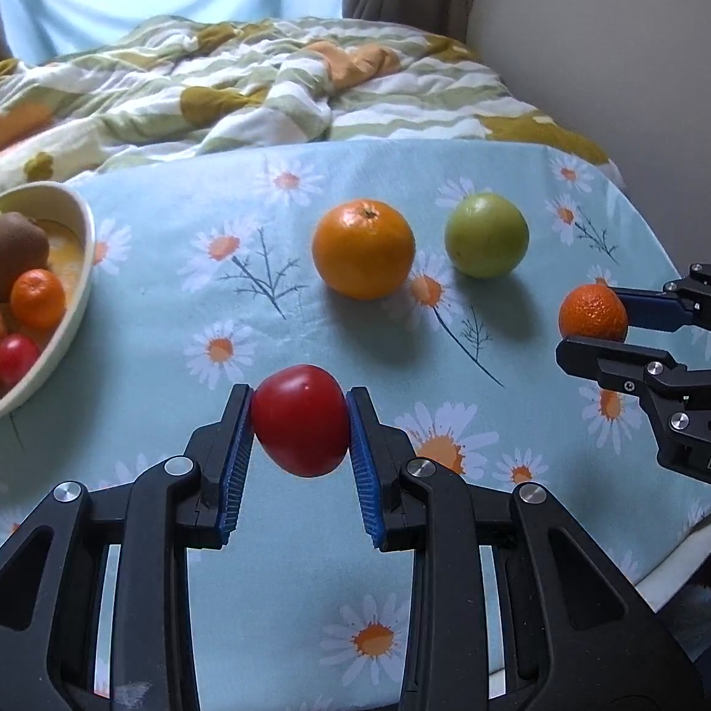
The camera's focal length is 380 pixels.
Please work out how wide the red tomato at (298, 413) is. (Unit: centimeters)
3 cm

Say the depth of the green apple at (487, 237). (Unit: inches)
8 in

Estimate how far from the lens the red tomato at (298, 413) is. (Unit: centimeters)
10 cm

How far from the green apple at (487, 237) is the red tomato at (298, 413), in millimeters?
161 mm

